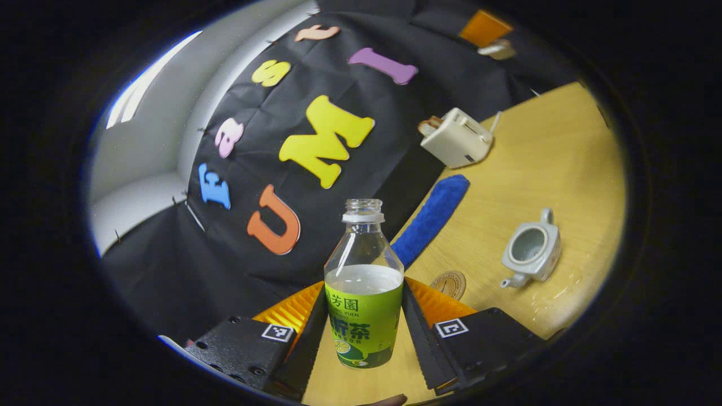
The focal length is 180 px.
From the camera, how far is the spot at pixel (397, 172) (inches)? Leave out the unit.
23.5
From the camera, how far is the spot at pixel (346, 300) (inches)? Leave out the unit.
3.6
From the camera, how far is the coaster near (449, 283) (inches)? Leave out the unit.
9.8
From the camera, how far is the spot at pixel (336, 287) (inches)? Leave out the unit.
3.8
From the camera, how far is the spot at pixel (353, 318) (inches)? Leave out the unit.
3.5
